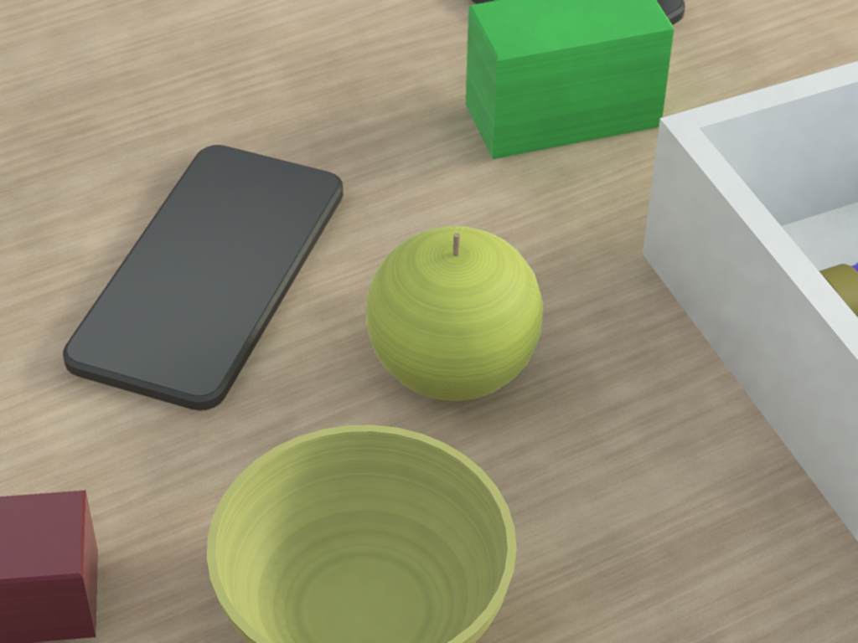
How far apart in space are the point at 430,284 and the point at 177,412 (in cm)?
11.6

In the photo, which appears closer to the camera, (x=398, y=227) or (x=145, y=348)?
(x=145, y=348)

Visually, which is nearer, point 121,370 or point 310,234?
point 121,370

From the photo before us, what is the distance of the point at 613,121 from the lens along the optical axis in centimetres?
82.7

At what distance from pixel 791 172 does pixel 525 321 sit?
0.500 feet

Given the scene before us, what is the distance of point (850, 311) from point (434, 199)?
0.217m

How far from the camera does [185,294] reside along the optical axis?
0.750 meters

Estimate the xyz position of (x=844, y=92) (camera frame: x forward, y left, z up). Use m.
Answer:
(0.745, -0.169, 0.093)

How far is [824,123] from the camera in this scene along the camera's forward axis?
754 millimetres

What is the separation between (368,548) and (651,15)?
0.283 meters

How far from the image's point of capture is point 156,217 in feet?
2.565

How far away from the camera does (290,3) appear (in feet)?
2.958

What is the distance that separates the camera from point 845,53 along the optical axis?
2.883 ft

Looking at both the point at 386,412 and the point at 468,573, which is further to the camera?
the point at 386,412

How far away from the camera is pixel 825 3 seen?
2.972 feet

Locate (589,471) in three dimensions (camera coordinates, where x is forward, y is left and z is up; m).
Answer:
(0.698, -0.061, -0.057)

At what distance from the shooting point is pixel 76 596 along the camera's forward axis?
2.046 ft
